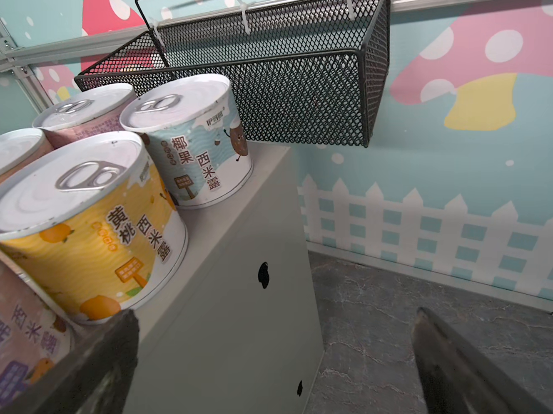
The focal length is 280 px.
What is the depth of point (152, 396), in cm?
13.8
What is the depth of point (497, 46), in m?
0.305
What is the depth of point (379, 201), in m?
0.489
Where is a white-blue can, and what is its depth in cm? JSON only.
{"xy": [185, 117], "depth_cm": 16.1}
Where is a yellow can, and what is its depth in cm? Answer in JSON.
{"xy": [82, 217], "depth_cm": 11.5}
